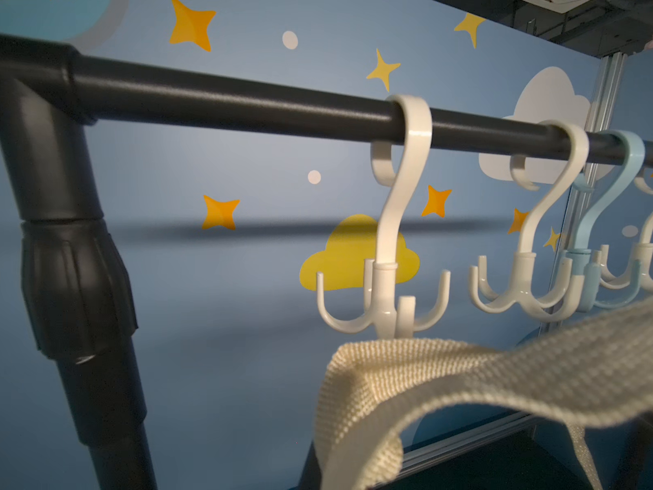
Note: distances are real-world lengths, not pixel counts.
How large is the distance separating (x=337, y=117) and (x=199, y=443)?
1.791 ft

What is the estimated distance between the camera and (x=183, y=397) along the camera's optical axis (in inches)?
16.92

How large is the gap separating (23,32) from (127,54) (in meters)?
0.086

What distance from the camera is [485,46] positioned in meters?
0.516

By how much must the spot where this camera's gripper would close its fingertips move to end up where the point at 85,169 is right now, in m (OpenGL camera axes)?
(-0.093, 0.083, -0.017)

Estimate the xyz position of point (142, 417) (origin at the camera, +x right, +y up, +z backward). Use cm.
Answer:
(-9.3, -8.1, -13.4)

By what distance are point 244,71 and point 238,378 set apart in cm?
43.4

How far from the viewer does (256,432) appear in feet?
1.618

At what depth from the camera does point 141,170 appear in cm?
34.8

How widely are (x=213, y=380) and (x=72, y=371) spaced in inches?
14.57

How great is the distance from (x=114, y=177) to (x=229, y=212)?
13.3cm

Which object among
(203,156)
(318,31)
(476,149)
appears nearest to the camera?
(476,149)

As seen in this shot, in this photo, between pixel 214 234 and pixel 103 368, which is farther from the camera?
pixel 214 234

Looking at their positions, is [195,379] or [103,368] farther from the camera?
[195,379]

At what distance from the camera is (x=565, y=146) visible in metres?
0.175

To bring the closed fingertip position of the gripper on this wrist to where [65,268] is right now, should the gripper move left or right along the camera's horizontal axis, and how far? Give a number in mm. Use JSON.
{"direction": "left", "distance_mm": 96}

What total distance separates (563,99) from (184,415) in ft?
3.134

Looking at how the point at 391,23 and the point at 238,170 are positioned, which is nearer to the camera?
the point at 238,170

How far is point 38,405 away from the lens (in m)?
0.364

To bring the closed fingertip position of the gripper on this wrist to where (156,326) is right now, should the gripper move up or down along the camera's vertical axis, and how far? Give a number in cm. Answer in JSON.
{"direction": "down", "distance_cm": 5.3}

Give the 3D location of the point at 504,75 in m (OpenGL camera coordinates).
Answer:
(0.344, 0.304, -0.545)

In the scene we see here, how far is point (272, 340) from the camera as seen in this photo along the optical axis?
46.3 centimetres

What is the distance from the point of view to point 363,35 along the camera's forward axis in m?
0.426

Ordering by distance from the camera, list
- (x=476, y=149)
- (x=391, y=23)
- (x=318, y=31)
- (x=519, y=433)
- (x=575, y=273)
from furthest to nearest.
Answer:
(x=519, y=433)
(x=391, y=23)
(x=318, y=31)
(x=575, y=273)
(x=476, y=149)

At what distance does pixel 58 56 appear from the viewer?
0.335 feet

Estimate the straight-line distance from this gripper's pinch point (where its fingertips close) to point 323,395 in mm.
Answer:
9

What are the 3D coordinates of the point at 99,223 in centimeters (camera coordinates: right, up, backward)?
(-8.8, 0.8, -10.9)
